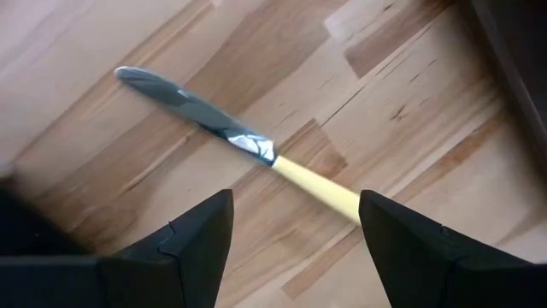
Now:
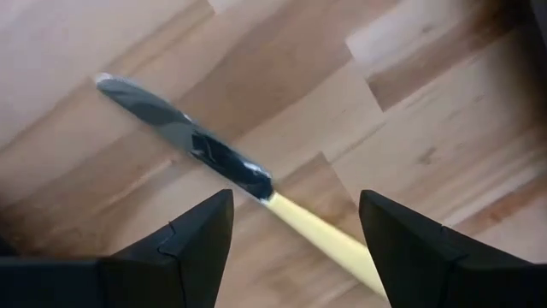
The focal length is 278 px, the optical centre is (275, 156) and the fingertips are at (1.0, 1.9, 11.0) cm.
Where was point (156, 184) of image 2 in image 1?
[175, 159]
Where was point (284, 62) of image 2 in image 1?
[275, 44]
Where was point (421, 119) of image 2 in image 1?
[390, 82]
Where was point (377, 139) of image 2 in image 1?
[356, 103]
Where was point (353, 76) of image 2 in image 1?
[332, 51]
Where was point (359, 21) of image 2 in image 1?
[333, 5]
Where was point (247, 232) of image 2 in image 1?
[256, 193]
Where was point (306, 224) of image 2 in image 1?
[307, 181]
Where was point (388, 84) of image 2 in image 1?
[361, 55]
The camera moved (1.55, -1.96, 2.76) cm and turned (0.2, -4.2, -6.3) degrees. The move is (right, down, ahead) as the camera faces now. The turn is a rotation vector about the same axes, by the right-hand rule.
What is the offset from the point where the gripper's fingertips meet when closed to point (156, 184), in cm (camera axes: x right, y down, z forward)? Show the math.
Match in image 1: (175, 159)
Lens distortion: small
With the camera's turn undone = (175, 159) rotated by (-0.2, 4.2, 6.3) degrees = (198, 150)
Parallax in x = 198 - 156 = 42 px
Pixels from centre = 198 - 275 = -77 px
Depth = (focal length * move right - pixels from centre * move ahead) / parallax = (278 * 1.55 - (-77) * 2.76) / 42 = (430.9 - (-212.52)) / 42 = 643.42 / 42 = 15.3 cm
Right of the camera = (x - centre x) * depth / focal length = (156 - 275) * 15.3 / 278 = -6.5 cm
Down from the camera = (y - centre y) * depth / focal length = (184 - 156) * 15.3 / 278 = 1.5 cm
Offset = (right, down, depth) - fingertips = (-6.5, 1.5, 15.3) - (1.0, 1.9, 11.0) = (-7.5, -0.4, 4.3) cm
Between the fingers? no
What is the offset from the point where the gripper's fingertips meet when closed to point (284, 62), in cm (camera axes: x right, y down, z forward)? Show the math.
Match in image 1: (275, 44)
Lens distortion: small
With the camera's turn undone = (275, 44) rotated by (-0.2, 4.2, 6.3) degrees = (308, 46)
Parallax in x = 308 - 284 = 24 px
Pixels from centre = 308 - 275 = 33 px
Depth = (focal length * move right - pixels from centre * move ahead) / parallax = (278 * 1.55 - 33 * 2.76) / 24 = (430.9 - 91.08) / 24 = 339.82 / 24 = 14.2 cm
Right of the camera = (x - centre x) * depth / focal length = (284 - 275) * 14.2 / 278 = 0.5 cm
Down from the camera = (y - centre y) * depth / focal length = (62 - 156) * 14.2 / 278 = -4.8 cm
Offset = (right, down, depth) - fingertips = (0.5, -4.8, 14.2) - (1.0, 1.9, 11.0) = (-0.5, -6.7, 3.2) cm
Between the fingers? no
